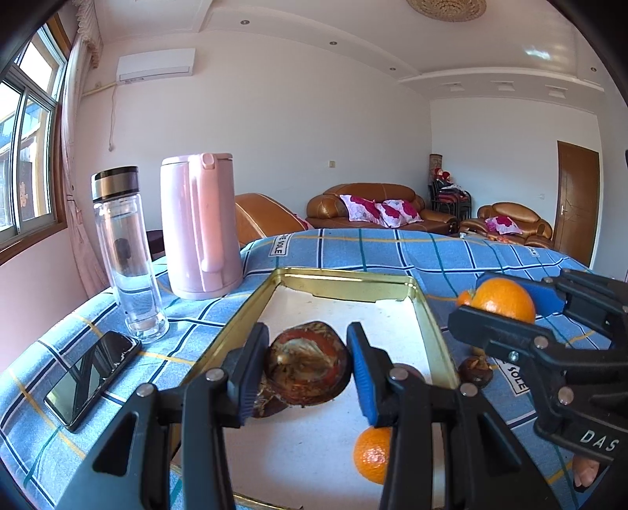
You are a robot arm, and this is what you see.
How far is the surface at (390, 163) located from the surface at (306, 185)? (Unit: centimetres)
around 157.7 cm
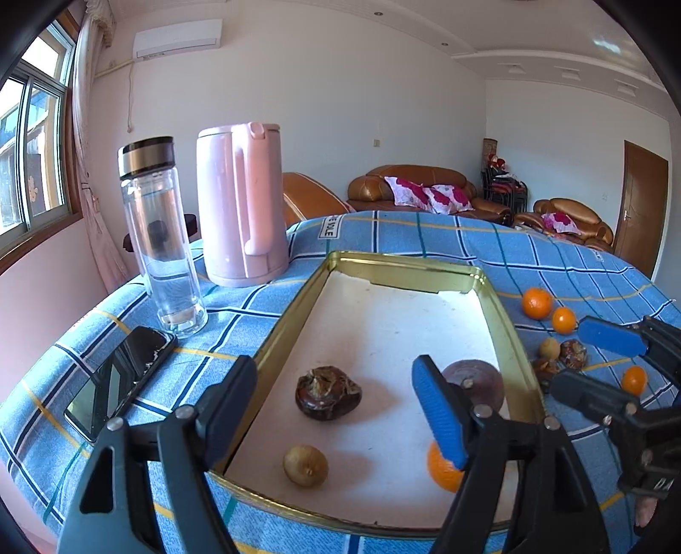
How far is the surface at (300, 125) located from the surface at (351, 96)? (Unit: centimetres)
around 69.7 cm
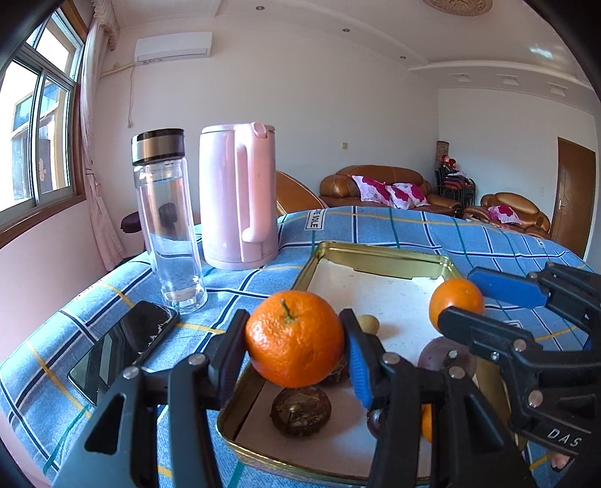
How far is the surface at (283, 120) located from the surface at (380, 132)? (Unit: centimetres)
around 155.1 cm
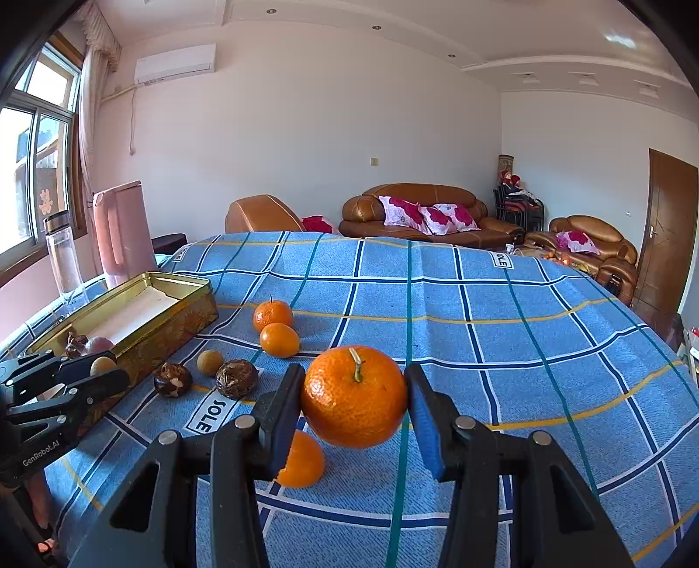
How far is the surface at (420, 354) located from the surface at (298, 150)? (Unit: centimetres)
around 263.0 cm
